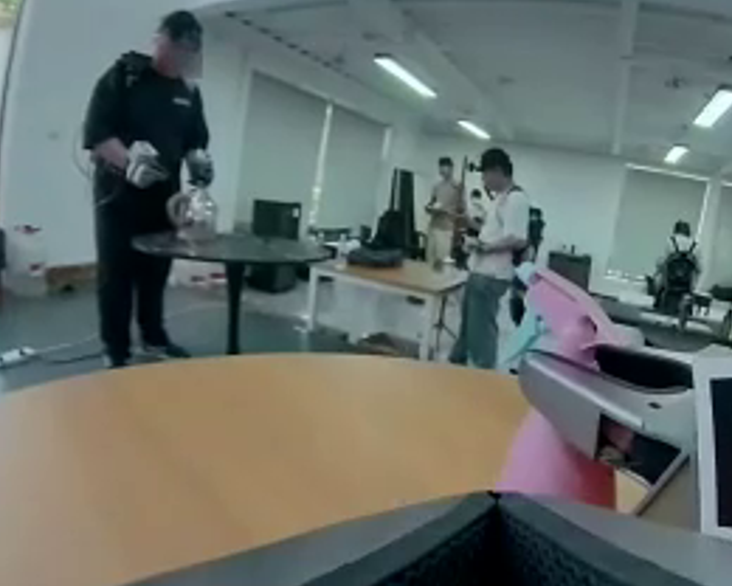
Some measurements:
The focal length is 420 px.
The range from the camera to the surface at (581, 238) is 459.9 centimeters.
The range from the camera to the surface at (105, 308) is 190.6 centimeters.
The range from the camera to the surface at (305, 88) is 469.0 centimeters.
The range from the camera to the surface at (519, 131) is 468.8 centimeters.
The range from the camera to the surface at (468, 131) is 496.2 centimeters.
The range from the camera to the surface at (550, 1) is 219.9 centimeters.
